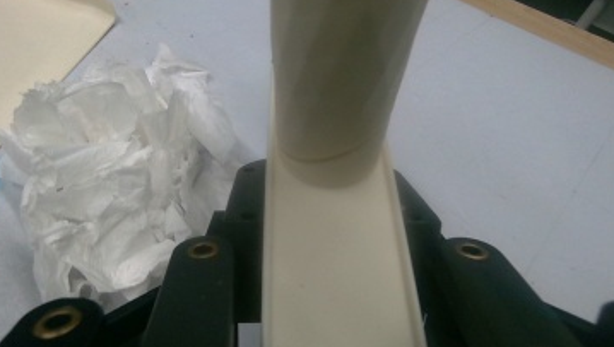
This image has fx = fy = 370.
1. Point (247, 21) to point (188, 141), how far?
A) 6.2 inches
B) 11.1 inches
A
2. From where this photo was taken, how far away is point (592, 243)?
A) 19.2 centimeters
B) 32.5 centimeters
A
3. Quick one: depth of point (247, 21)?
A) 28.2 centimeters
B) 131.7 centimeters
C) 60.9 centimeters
A
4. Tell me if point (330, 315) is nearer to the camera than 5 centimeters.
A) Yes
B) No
B
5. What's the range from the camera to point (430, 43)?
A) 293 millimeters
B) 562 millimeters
A
